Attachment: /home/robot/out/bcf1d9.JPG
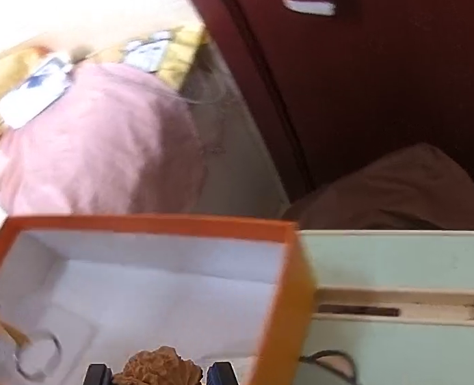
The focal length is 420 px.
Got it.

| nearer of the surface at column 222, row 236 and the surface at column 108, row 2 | The surface at column 222, row 236 |
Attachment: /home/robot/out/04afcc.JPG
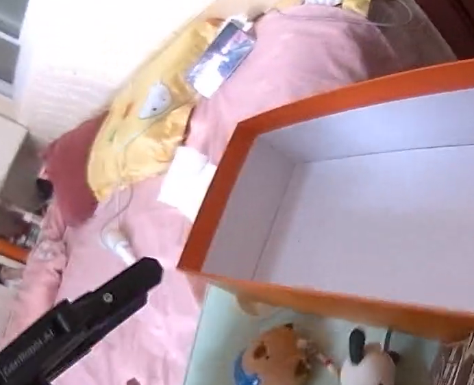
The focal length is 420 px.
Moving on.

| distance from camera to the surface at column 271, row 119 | 31.7 centimeters |
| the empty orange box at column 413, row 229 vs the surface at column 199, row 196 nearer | The empty orange box at column 413, row 229 |
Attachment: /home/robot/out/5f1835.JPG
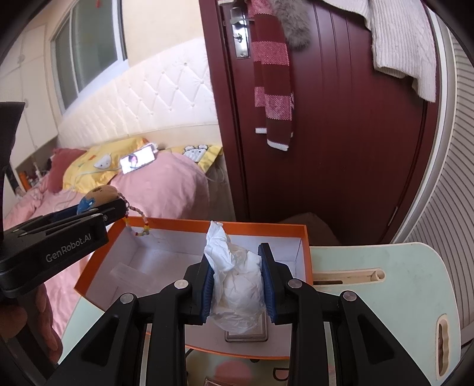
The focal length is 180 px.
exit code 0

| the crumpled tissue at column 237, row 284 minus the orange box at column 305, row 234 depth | -7.8 centimeters |
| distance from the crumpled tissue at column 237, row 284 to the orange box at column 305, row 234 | 10.2 centimeters |
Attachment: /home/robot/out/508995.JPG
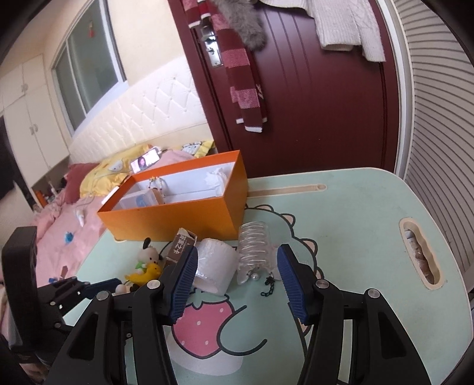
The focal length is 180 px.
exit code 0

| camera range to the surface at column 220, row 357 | 11.2 centimeters |
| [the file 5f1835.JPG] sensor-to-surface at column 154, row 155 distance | 68.5 centimeters |
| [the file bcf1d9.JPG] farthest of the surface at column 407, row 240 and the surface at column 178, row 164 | The surface at column 178, row 164 |
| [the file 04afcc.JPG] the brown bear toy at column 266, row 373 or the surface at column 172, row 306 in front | The brown bear toy at column 266, row 373 |
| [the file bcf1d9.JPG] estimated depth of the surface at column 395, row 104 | 68.8 centimeters |
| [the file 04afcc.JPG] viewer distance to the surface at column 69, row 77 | 140.3 centimeters |
